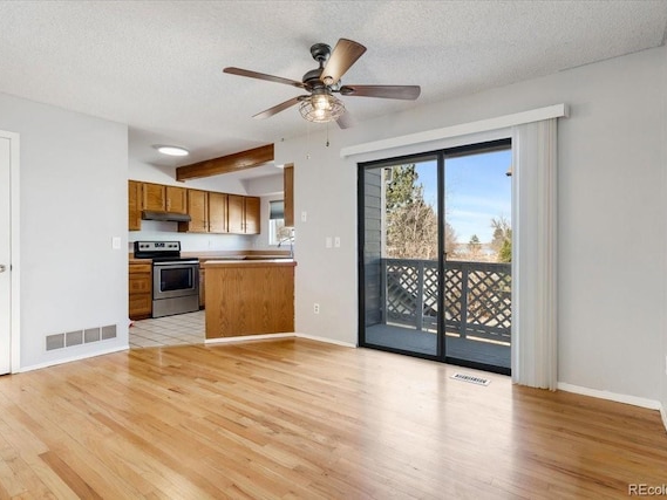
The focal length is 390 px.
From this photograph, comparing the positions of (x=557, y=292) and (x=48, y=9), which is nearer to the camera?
(x=48, y=9)

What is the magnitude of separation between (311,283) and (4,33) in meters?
3.32

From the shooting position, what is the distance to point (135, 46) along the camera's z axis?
2.47 metres

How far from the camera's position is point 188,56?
2.62 m

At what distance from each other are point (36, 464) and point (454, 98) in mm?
3833

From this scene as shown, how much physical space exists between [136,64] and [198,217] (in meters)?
4.18

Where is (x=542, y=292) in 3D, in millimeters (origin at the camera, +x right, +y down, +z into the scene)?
(1571, 318, 2913)

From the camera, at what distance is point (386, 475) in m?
1.83

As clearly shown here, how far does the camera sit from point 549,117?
2.87m

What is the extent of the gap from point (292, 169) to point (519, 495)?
3.96 meters

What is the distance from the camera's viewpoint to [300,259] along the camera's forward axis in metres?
4.65

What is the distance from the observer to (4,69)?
9.18 ft

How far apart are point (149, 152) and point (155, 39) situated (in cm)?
343

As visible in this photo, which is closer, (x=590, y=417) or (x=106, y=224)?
(x=590, y=417)

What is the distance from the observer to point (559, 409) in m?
2.57

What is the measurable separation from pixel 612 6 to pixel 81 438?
12.4ft

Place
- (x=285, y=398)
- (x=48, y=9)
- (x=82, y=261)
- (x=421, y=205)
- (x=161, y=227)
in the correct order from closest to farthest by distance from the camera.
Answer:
(x=48, y=9), (x=285, y=398), (x=82, y=261), (x=421, y=205), (x=161, y=227)

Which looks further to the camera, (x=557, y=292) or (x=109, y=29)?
(x=557, y=292)

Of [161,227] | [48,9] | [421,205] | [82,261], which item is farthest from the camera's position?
[161,227]

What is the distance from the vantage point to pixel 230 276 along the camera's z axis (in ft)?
14.6

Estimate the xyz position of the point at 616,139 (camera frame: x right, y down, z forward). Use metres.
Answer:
(1.96, -0.76, 2.69)

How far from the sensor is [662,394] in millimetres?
2464

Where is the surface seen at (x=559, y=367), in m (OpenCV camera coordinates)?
(1.71, 0.89, 2.93)
